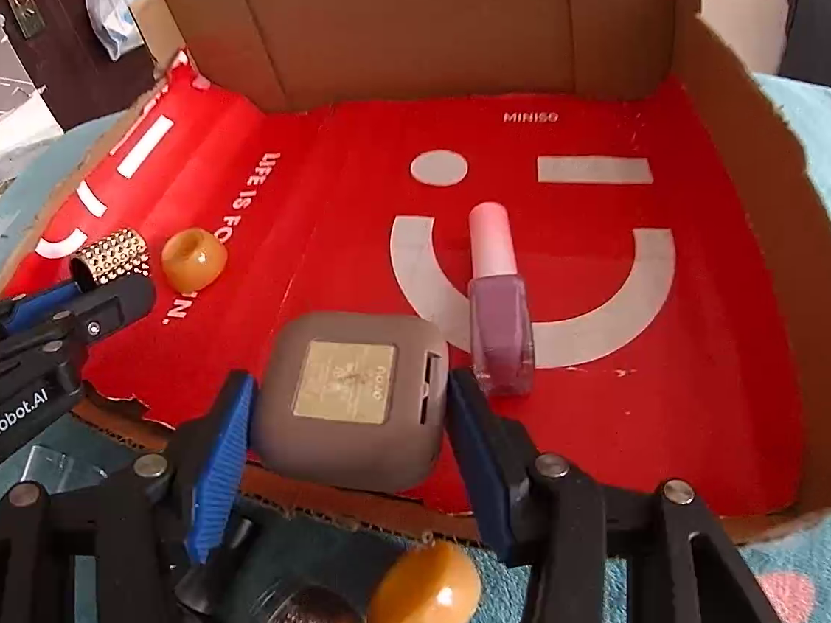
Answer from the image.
With fingers that open to 3 cm, is the taupe square compact @ column 349, row 410 too wide for the gripper to close around it? Yes or no?
yes
in the photo, does the taupe square compact @ column 349, row 410 have to go down or up to get to the orange ball @ column 430, row 590?
down
When the taupe square compact @ column 349, row 410 is moved to the purple nail polish bottle @ column 501, row 343, does it go right or left in the photo?
right
is the purple nail polish bottle @ column 501, row 343 more than 4 cm across
Yes or no?
no
To drag the purple nail polish bottle @ column 501, row 343 across to the orange ball @ column 430, row 590, does it go up or down in the image?
down
